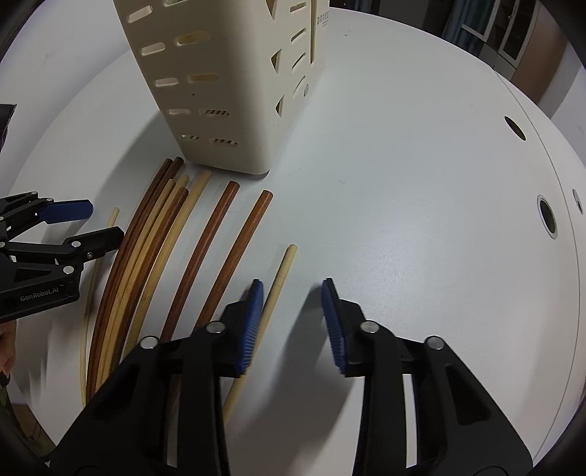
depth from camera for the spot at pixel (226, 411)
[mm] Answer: Around 98 mm.
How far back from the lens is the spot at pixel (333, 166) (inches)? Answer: Roughly 6.2 in from the viewpoint.
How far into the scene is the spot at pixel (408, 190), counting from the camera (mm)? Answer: Close to 151 mm.
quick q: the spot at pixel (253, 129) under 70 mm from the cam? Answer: no
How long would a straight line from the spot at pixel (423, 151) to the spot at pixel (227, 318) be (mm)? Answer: I get 197 mm.
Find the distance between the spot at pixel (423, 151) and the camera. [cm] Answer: It's about 16.7 cm away.
